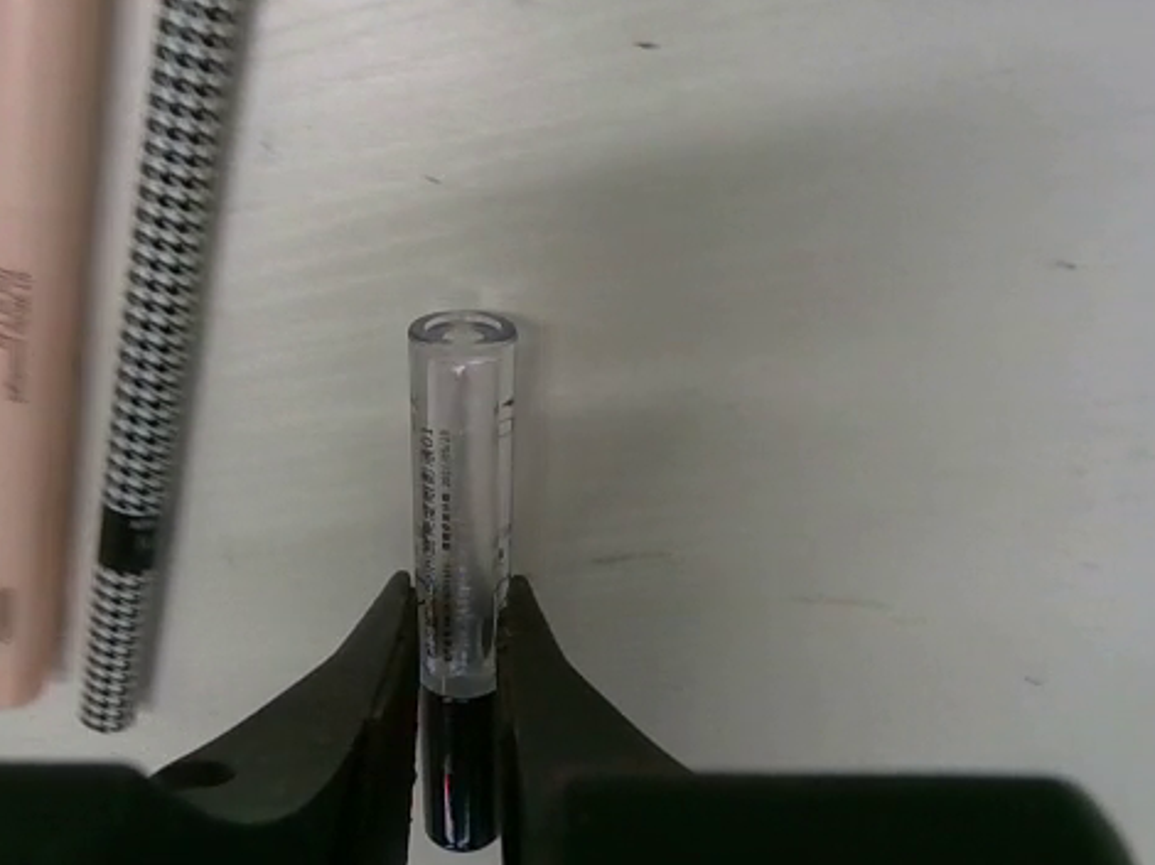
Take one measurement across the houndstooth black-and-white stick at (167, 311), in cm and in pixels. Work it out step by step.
True size ≈ 1.1 cm
Opposite edges: (121, 306), (204, 316)
Size in the image = √((204 - 121)² + (316 - 306)²) = 84 px
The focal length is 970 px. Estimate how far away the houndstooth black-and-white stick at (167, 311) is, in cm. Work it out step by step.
Distance from the camera = focal length · true size / size in the image = 970 · 1.1 / 84 = 12.7 cm
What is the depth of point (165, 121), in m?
0.120
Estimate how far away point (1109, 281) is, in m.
0.127
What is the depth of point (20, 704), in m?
0.166
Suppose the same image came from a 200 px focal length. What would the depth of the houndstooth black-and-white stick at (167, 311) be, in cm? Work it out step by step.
Distance from the camera = focal length · true size / size in the image = 200 · 1.1 / 84 = 2.6 cm
